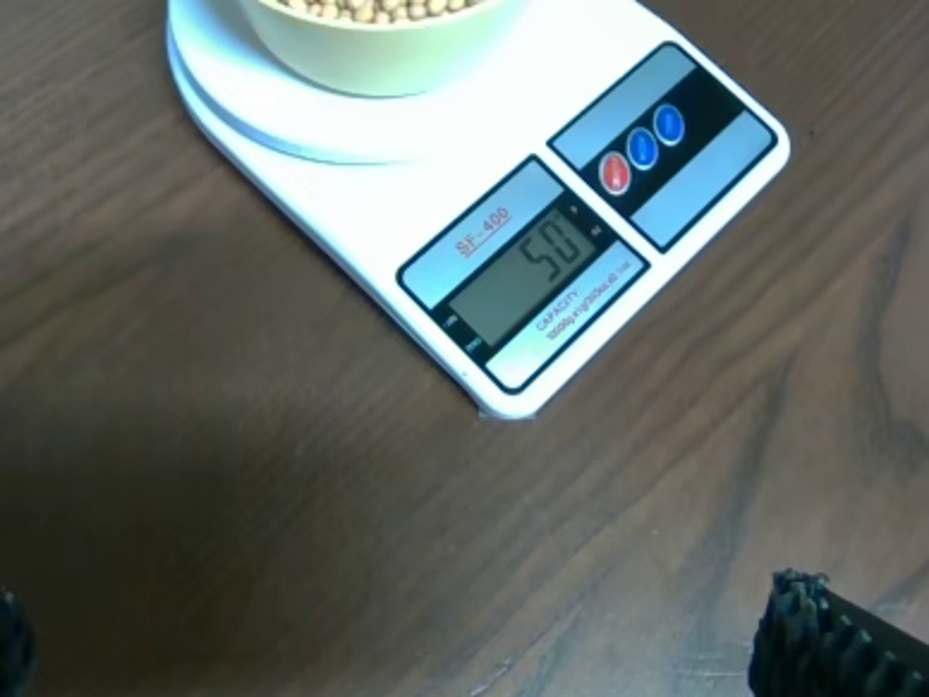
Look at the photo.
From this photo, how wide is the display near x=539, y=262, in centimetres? 2.0cm
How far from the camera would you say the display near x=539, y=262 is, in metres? 0.253m
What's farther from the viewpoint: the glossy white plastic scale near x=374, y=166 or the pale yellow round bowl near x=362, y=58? the glossy white plastic scale
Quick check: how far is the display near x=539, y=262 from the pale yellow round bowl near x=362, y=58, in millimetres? 84mm
